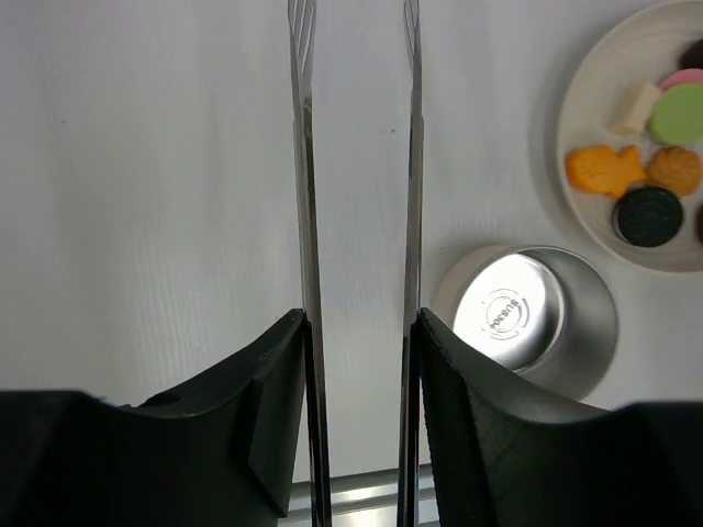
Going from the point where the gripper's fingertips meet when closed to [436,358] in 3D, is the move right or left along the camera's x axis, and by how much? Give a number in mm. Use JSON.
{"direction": "right", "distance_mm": 19}

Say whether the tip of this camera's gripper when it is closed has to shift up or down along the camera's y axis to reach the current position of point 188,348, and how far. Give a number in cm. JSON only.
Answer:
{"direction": "down", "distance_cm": 4.6}

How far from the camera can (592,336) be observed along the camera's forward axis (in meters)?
0.304

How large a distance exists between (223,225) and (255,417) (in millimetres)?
264

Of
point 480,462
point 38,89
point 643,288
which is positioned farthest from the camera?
point 643,288

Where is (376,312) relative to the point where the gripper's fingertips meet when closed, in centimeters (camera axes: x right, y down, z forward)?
(1.4, 1.8, 18.7)

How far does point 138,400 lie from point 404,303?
0.221 meters

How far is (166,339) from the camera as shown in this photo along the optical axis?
330 mm

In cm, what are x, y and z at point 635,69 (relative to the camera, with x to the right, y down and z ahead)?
(21.3, -14.9, 32.5)

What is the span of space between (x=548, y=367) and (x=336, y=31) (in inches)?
11.86

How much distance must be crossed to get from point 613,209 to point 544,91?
107 mm

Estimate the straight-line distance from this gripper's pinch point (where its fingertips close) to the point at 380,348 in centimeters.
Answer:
19.6

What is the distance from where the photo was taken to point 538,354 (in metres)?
0.340

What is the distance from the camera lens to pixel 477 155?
1.083ft

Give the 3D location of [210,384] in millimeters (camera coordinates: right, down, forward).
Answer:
(-29, 24, 84)

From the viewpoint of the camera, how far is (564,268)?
12.30 inches

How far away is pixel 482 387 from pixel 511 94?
30.5 cm

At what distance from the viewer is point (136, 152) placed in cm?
31.7

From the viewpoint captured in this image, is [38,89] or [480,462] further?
[38,89]

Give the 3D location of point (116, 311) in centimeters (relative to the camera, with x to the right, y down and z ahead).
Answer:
(-18.4, 3.6, 32.7)

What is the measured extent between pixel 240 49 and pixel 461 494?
1.074 feet

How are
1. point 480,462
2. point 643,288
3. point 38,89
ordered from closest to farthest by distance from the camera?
point 480,462
point 38,89
point 643,288

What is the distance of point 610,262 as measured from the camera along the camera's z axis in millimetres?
343

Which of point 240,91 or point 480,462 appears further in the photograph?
point 240,91

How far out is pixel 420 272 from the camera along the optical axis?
33.5 centimetres

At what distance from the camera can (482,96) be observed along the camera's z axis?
32.6cm
